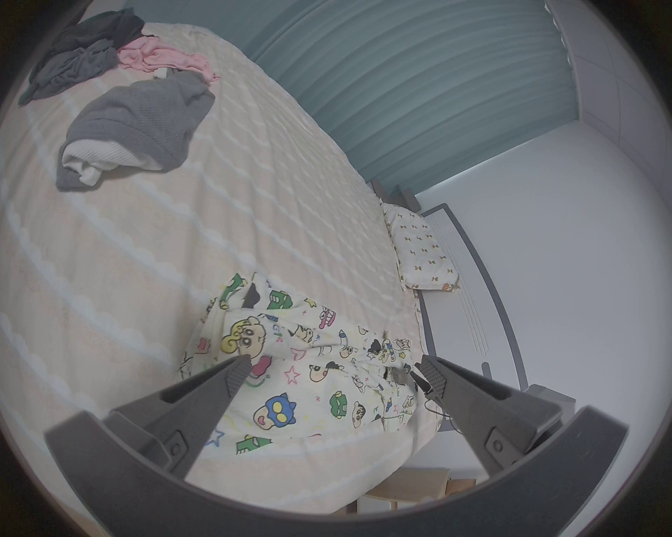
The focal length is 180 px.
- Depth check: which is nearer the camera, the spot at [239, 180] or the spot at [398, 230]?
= spot at [239, 180]
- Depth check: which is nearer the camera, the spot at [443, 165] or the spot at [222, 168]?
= spot at [222, 168]
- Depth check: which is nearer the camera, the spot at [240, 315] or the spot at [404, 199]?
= spot at [240, 315]
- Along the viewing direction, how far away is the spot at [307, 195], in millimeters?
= 452
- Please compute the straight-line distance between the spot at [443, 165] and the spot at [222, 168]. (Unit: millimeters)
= 1769
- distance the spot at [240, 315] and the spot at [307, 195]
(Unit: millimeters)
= 365
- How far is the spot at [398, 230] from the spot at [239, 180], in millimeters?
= 969
